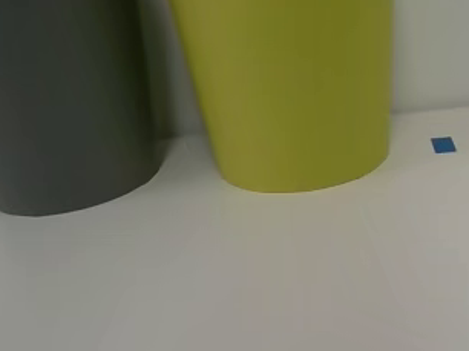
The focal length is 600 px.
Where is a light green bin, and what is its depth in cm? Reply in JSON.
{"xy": [282, 29], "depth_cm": 42.5}
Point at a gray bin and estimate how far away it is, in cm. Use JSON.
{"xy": [46, 66], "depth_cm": 45.0}
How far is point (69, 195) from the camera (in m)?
0.503
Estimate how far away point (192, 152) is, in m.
0.609
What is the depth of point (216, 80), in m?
0.464
